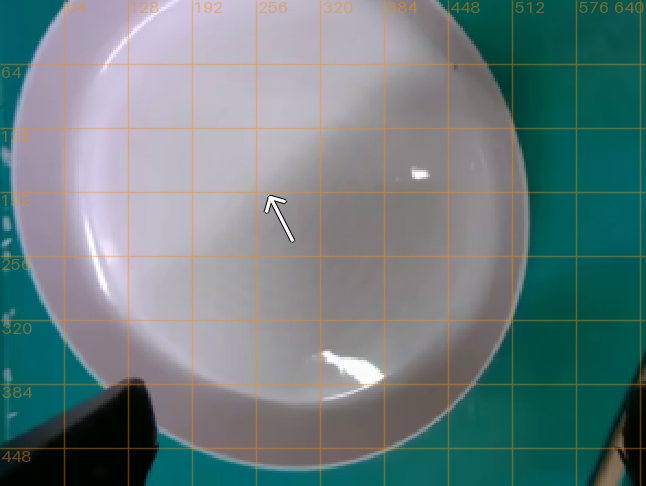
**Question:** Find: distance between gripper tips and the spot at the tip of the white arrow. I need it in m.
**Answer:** 0.111

